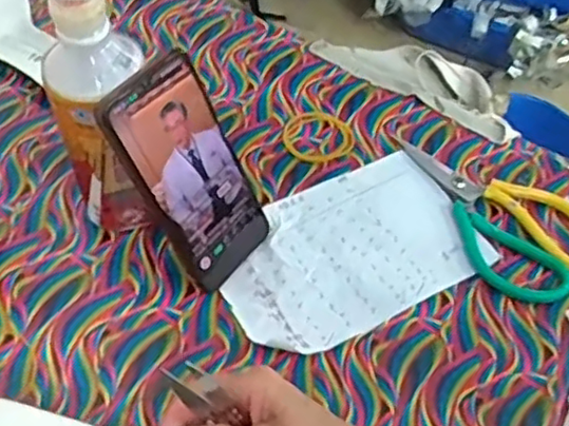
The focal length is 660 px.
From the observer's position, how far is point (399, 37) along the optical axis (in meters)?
1.936

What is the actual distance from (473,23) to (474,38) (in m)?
0.037

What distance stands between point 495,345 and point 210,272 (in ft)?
0.715

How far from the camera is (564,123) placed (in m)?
1.408

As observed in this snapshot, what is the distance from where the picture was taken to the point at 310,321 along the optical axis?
487 mm

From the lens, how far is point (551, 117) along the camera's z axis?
4.580ft

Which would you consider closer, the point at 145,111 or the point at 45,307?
the point at 145,111

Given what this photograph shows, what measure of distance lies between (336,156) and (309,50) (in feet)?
0.454

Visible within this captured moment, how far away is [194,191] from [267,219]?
88 millimetres

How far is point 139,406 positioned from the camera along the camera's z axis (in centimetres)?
44.2

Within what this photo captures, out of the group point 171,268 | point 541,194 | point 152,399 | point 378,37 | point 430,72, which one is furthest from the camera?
point 378,37

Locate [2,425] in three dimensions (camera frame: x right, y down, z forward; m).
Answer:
(-0.159, 0.120, 0.377)

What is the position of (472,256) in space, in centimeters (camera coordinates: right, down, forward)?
(15.2, 3.5, 53.3)

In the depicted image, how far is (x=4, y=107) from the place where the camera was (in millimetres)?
590

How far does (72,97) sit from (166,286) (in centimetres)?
15.7

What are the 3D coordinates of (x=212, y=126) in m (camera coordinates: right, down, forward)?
(-0.050, -0.060, 0.462)

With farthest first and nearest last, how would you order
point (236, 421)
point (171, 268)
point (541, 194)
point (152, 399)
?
point (541, 194) > point (171, 268) > point (152, 399) > point (236, 421)

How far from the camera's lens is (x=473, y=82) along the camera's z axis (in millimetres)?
736

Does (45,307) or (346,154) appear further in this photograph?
(346,154)

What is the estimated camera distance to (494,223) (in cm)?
56.4

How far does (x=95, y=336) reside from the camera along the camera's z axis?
18.42 inches

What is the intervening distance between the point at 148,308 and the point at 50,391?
3.37 inches

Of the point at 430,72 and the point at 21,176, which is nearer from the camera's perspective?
the point at 21,176
